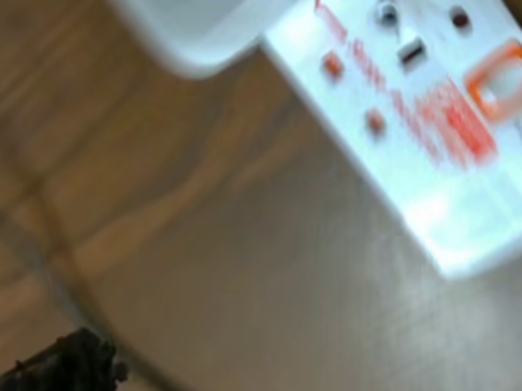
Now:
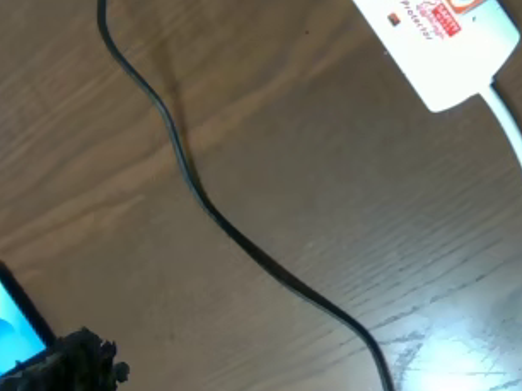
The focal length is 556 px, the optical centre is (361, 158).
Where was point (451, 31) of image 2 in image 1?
[478, 149]
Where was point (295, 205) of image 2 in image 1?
[240, 351]
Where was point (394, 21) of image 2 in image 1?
[377, 125]
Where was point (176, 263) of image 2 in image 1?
out of view
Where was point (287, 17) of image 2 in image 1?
[196, 88]
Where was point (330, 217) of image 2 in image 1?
[291, 369]
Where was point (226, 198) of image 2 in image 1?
[139, 337]
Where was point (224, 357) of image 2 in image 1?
out of view
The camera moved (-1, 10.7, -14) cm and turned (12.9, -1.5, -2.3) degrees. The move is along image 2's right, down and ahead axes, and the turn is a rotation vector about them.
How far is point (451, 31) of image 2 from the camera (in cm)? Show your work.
In image 1: (478, 149)
Lens distortion: small
With the camera's turn undone = (478, 149) rotated by (-12.9, 1.5, 2.3) degrees = (494, 281)
Disparity in y = 281 - 31 = 250 px
Pixels from centre = 281 - 158 = 123 px
Depth = (focal length · move down - pixels from centre · move ahead) / disparity = (556 · 10.7 - 123 · (-14)) / 250 = (5949.2 - (-1722)) / 250 = 7671.2 / 250 = 30.7 cm
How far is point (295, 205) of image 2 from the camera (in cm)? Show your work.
In image 1: (240, 351)
Lens distortion: small
With the camera's turn undone = (240, 351) rotated by (-12.9, 1.5, 2.3) degrees = (231, 499)
Disparity in y = 499 - 205 = 294 px
Pixels from centre = 499 - 158 = 341 px
Depth = (focal length · move down - pixels from centre · move ahead) / disparity = (556 · 10.7 - 341 · (-14)) / 294 = (5949.2 - (-4774)) / 294 = 10723.2 / 294 = 36.5 cm
